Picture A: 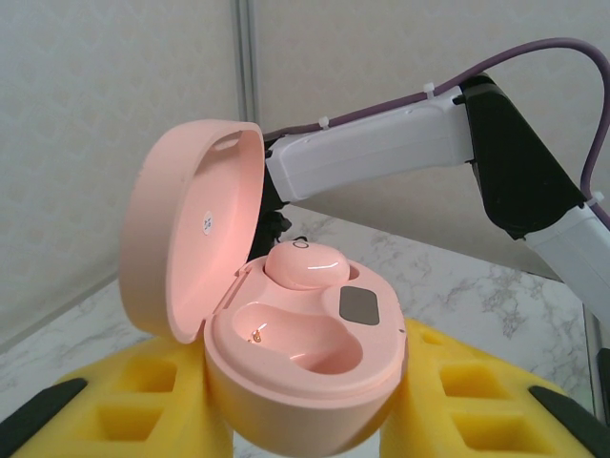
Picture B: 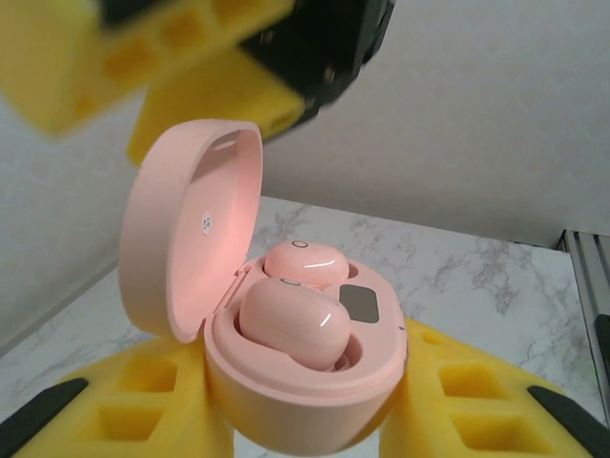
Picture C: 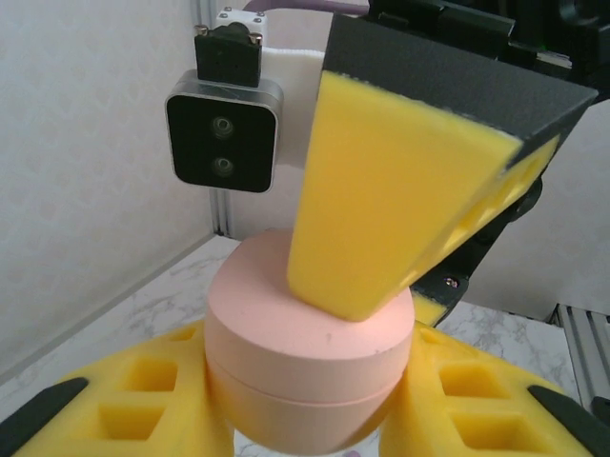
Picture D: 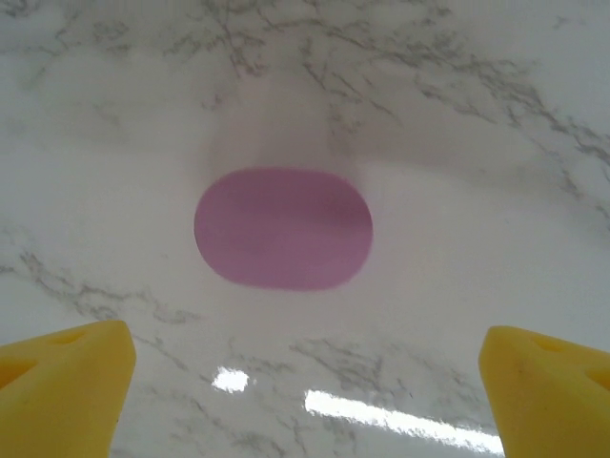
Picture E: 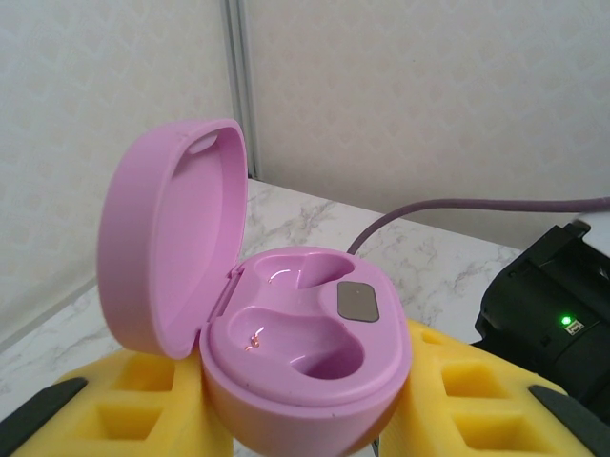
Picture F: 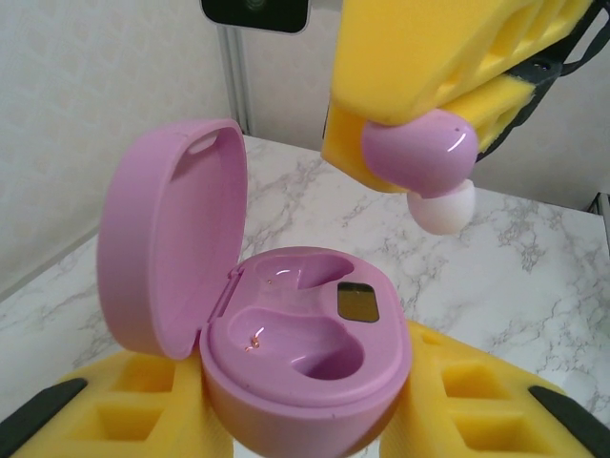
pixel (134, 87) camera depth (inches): 24.0
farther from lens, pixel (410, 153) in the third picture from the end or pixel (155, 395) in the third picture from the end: pixel (155, 395) in the third picture from the end
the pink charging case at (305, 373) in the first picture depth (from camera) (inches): 2.3
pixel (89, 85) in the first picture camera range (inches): 21.4
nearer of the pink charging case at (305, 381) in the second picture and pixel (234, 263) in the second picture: pink charging case at (305, 381) in the second picture
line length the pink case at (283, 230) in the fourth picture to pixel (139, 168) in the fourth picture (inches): 2.7
